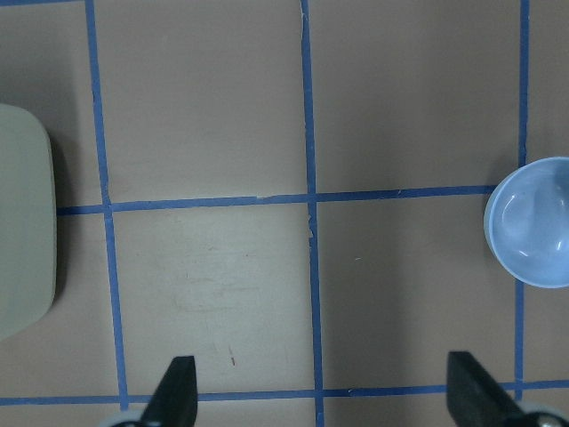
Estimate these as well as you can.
L/R offset to the blue bowl seen at (x=533, y=222) from the tips? A rough figure will do.

27 centimeters to the right

What advance is still needed to bring the fingertips level with the blue bowl seen at (x=533, y=222)? A rough figure will do.

32 centimeters

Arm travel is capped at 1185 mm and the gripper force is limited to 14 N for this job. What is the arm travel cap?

The arm travel cap is 1185 mm.

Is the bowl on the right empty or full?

Empty

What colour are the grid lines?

Blue

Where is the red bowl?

The bowl is light blue, at the right edge

